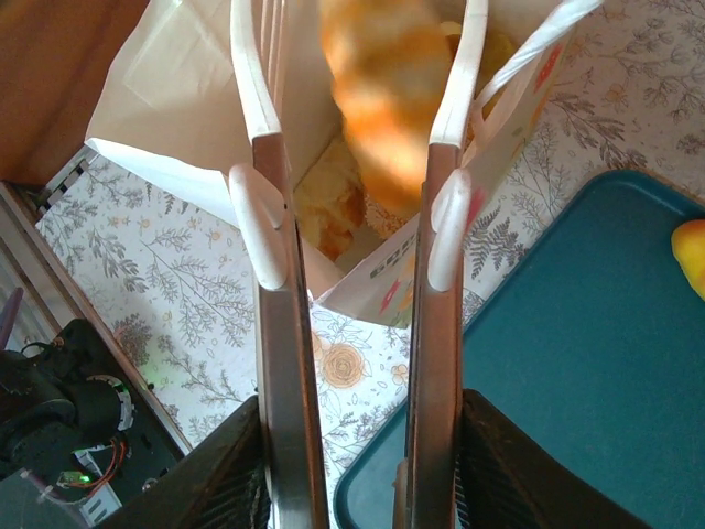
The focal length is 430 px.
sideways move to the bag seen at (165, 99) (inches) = 3.1 left
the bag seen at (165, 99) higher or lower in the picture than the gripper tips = higher
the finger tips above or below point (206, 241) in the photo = below
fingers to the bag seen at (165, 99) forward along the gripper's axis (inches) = 4.5
